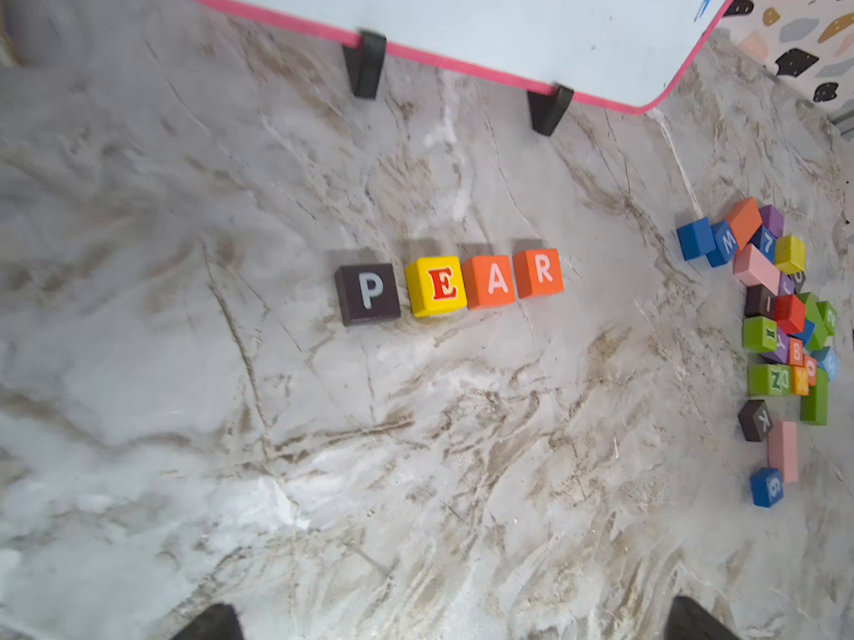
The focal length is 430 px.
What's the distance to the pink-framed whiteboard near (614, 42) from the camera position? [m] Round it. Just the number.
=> 0.28
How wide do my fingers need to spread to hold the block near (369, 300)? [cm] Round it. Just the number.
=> 3
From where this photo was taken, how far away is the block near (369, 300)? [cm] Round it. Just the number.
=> 23
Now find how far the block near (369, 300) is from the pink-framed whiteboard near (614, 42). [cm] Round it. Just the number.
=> 24
